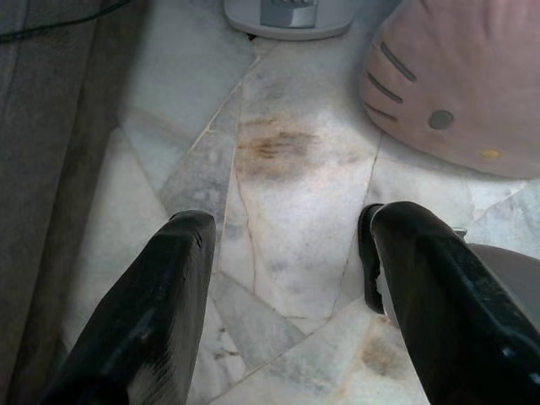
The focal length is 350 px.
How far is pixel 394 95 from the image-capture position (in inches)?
19.63

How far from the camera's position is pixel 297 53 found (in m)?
0.625

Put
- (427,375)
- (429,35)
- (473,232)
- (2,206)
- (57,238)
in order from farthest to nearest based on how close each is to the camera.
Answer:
(473,232) → (57,238) → (429,35) → (2,206) → (427,375)

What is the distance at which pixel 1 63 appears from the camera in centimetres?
28.7

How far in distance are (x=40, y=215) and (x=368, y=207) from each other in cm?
49.2

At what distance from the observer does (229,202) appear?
2.048 ft

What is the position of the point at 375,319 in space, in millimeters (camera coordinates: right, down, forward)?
(185, 209, 613)

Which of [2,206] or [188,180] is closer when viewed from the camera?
[2,206]

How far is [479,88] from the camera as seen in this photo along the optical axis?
41.4 cm

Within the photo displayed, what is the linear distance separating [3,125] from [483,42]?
1.612 feet

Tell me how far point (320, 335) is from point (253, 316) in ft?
0.409

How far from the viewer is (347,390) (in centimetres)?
61.3

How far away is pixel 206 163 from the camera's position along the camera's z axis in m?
0.627

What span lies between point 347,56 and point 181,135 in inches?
13.19

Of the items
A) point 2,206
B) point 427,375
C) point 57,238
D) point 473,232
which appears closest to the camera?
point 427,375

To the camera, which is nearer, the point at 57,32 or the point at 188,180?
the point at 57,32

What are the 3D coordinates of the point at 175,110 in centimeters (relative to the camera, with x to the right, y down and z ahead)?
(-18.0, -17.0, 63.1)

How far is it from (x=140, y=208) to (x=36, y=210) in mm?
262

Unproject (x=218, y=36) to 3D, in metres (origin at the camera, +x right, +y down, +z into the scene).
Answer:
(-0.099, -0.308, 0.630)

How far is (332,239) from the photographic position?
618 millimetres

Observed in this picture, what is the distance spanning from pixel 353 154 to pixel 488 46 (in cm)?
27.4

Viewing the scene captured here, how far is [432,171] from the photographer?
2.011ft

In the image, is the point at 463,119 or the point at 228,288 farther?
the point at 228,288
